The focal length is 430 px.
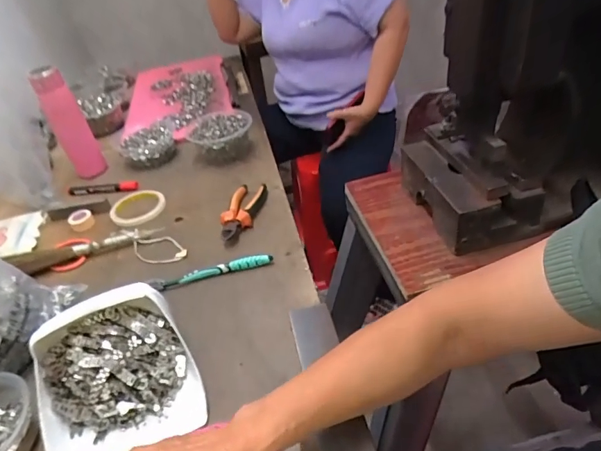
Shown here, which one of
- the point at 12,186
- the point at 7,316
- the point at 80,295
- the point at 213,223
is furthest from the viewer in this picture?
the point at 12,186

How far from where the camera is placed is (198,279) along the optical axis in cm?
61.4

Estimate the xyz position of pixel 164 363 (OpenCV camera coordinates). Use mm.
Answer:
(-153, 156, 485)

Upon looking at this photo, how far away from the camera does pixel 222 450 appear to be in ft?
1.13

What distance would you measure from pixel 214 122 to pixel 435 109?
1.83m

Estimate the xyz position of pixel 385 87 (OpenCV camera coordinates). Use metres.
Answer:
(0.239, -0.389, 1.212)

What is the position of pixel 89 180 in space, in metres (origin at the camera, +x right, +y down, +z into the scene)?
(-0.451, -0.097, 0.923)

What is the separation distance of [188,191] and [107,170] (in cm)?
23.8

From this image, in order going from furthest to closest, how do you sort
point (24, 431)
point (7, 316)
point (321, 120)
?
1. point (321, 120)
2. point (7, 316)
3. point (24, 431)

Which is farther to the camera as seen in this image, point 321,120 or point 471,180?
point 321,120

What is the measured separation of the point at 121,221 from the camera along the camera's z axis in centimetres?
75.6

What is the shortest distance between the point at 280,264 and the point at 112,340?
241 mm

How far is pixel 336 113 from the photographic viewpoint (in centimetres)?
117.5

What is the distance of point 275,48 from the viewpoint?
1.36 meters

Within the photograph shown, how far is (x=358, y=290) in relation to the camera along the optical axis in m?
0.95

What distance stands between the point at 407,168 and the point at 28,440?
0.63 m

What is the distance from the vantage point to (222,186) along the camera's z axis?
2.662ft

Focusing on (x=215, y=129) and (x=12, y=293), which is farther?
(x=215, y=129)

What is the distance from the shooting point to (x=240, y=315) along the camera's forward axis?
553 millimetres

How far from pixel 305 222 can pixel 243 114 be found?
0.61 metres

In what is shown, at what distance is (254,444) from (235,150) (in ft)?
2.05

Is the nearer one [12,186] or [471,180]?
[471,180]

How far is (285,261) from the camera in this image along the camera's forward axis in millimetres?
627
